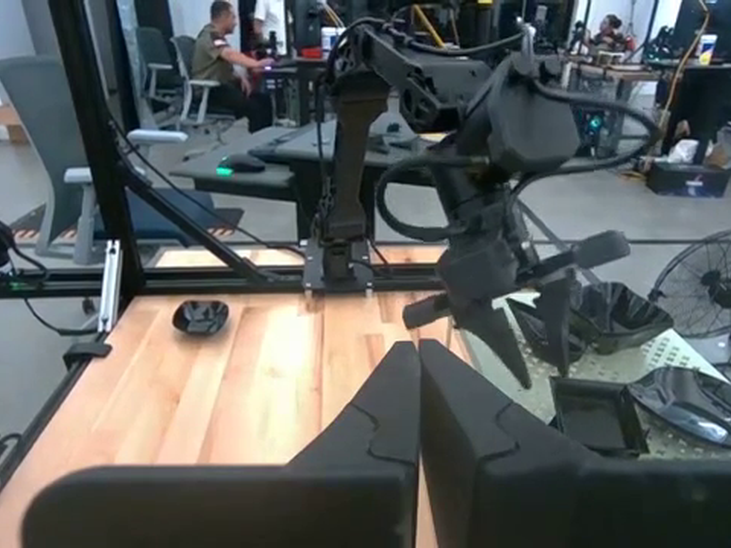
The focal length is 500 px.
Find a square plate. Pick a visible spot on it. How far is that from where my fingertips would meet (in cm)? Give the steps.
Where the fingertips would meet: pixel (419, 360), depth ≈ 10.9 cm
Square plate: pixel (596, 414), depth ≈ 39.2 cm
Ahead = object depth - fingertip depth = 39.2 - 10.9 = 28.3 cm
Right of the fingertips ≈ 16.8 cm
Down from the fingertips ≈ 9.2 cm
Distance = √(ahead² + right² + down²) = √(28.3² + 16.8² + 9.2²) = 34.2 cm
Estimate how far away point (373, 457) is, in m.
0.06
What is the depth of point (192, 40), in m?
4.40
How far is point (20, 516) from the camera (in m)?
0.47
